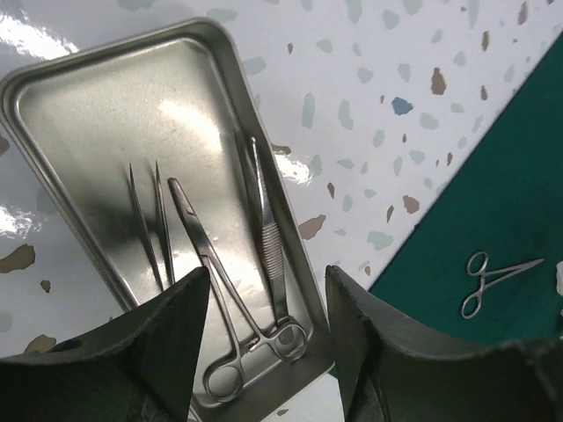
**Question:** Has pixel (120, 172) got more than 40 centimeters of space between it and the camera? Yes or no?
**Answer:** No

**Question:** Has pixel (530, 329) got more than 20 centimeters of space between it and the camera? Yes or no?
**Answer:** Yes

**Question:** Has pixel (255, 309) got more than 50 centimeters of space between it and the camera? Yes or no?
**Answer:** No

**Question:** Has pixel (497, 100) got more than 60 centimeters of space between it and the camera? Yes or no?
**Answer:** No

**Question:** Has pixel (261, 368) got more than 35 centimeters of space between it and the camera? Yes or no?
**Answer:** No

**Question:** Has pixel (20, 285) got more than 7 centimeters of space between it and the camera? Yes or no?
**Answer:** Yes

